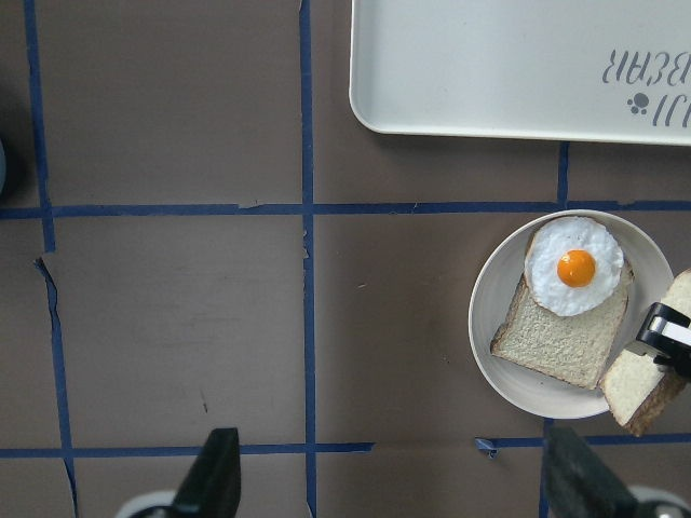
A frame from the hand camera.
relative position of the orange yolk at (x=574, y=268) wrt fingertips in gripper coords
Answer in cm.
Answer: right 19cm, up 2cm, forward 29cm
